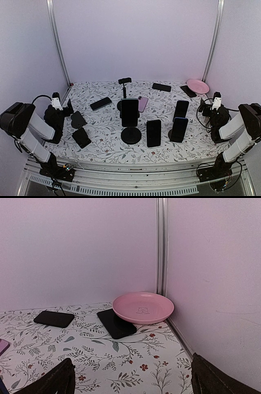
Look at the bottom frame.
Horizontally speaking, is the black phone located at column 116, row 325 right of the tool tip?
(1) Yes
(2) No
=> 2
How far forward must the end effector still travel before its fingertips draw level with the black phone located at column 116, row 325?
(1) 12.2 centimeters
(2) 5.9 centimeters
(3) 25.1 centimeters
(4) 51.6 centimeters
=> 3
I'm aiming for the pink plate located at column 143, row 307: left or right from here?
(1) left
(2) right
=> 2
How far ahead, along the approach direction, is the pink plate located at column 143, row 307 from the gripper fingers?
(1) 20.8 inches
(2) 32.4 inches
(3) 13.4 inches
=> 3
